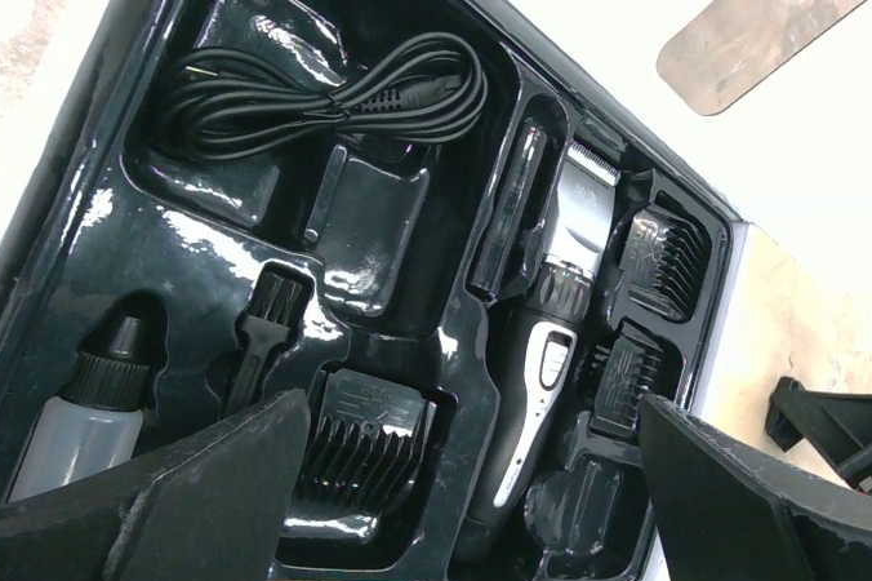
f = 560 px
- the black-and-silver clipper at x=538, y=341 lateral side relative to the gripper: right
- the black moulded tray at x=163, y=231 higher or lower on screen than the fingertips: higher
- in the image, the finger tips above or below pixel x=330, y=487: above
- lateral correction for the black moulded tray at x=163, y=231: left
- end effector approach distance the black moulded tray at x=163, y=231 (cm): 2.5
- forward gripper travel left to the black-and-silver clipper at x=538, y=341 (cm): 5.6
